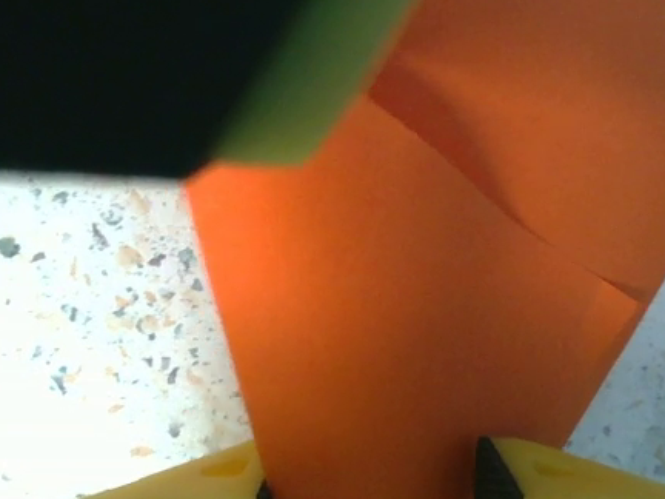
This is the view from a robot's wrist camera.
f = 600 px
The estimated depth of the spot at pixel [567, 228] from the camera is 3.8 in.
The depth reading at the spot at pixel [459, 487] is 3.7 in.
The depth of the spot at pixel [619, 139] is 3.8 in.
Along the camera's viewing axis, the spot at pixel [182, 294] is 4.1 in out.
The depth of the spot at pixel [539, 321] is 3.7 in.
